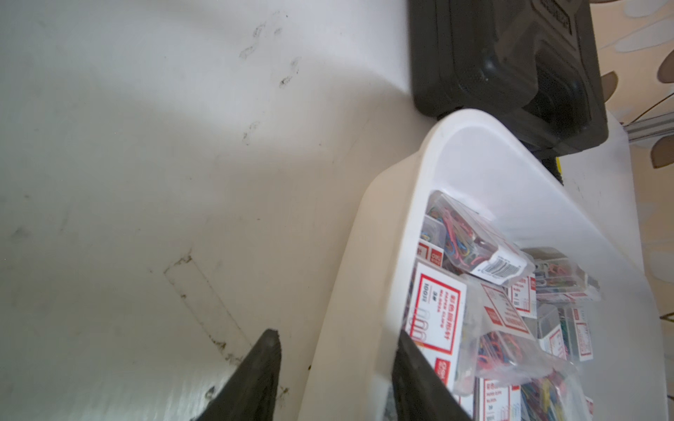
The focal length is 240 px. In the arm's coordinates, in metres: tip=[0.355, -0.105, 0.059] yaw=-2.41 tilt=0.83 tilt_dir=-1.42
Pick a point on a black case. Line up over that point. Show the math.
Black case: pixel (504, 57)
Spot straight below the gripper: (336, 342)
Gap right in the image ≈ 0.107 m
Gap up in the image ≈ 0.151 m
Image right, in the arm's axes = (cos(yaw), sin(yaw)) = (cos(-2.41), sin(-2.41)) = (-0.744, -0.668)
Image up, in the arm's axes = (-sin(yaw), cos(yaw)) = (0.668, -0.744)
Move = gap right × image right + gap up × image up = 0.107 × (-0.744, -0.668) + 0.151 × (0.668, -0.744) = (0.021, -0.184) m
Goal = tip + move = (0.355, -0.105) + (0.021, -0.184) = (0.376, -0.289) m
Distance to move = √(0.021² + (-0.184)²) = 0.185 m
Lined up already (within 0.02 m)? 0.185 ≥ 0.02, so no
